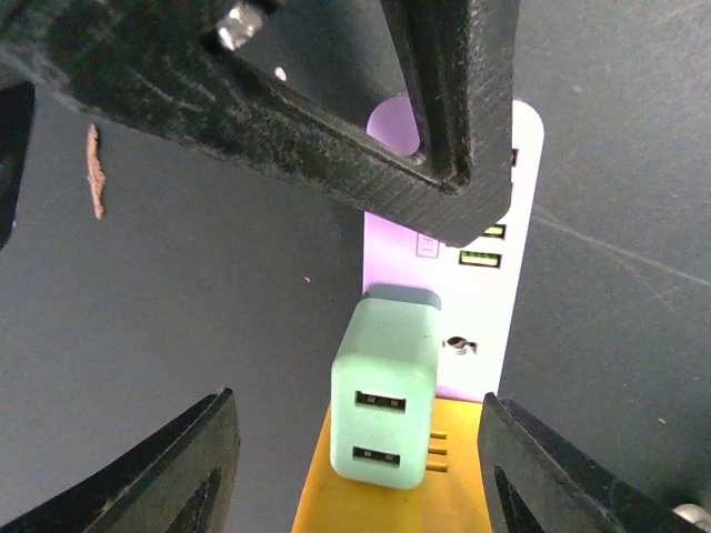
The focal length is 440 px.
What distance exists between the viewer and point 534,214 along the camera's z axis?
6.02 inches

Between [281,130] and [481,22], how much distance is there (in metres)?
0.034

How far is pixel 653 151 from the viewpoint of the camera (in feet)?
0.450

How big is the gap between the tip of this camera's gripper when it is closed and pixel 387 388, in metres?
0.011

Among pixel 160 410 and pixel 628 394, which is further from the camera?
pixel 160 410

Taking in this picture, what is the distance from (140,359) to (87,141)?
0.357ft

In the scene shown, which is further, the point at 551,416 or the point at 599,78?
the point at 551,416

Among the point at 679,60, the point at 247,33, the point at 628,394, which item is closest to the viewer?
the point at 247,33

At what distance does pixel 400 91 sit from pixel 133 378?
0.197 m

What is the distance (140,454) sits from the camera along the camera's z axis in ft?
0.225

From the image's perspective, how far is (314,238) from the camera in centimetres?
17.5

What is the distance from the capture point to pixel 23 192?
0.647ft

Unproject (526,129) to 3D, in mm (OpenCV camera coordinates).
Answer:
(45, -37, 115)

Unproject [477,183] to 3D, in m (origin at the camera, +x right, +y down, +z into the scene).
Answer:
(0.024, -0.017, 0.085)

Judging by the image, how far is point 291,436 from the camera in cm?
22.2

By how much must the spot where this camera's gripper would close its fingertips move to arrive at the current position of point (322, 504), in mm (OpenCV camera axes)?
(-9, 28, 17)

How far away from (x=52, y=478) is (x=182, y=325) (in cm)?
18.0

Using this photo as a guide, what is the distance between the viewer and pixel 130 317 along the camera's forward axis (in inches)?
8.39

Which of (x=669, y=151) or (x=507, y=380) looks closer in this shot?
(x=669, y=151)

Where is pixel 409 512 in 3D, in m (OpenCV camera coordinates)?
(0.014, 0.062, 0.111)

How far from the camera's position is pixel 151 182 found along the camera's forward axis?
0.593ft

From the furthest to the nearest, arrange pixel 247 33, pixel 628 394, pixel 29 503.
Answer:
pixel 29 503 → pixel 628 394 → pixel 247 33

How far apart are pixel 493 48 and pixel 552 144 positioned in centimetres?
8.7

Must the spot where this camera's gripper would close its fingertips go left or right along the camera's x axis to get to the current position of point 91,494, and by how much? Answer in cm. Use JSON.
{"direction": "left", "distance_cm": 3.6}

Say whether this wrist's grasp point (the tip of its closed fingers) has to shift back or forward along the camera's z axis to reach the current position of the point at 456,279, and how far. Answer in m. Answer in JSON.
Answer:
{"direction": "forward", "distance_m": 0.040}

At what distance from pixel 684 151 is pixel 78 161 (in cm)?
22.8

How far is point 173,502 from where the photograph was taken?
0.075 metres
